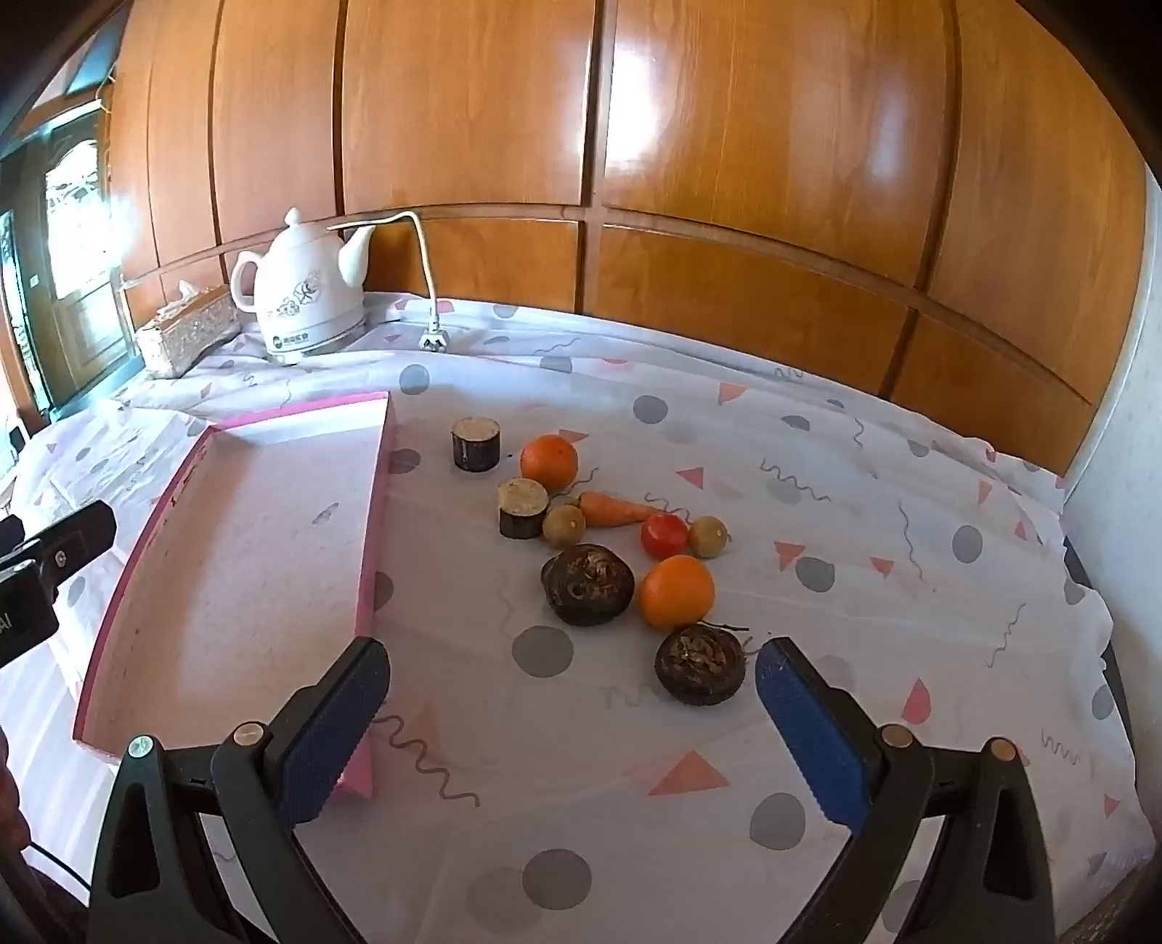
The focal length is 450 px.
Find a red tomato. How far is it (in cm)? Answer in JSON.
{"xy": [663, 536], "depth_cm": 26.2}
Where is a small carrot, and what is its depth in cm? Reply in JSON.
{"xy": [618, 507], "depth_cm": 28.6}
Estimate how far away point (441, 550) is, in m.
0.26
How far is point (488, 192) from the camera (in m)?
0.43
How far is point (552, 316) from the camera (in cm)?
49.5
